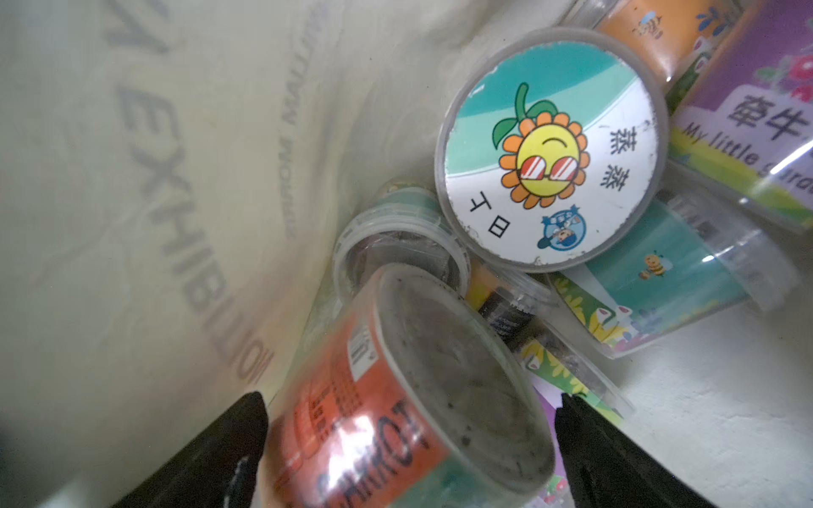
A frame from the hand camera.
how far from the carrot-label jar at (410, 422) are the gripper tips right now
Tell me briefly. About 29mm.
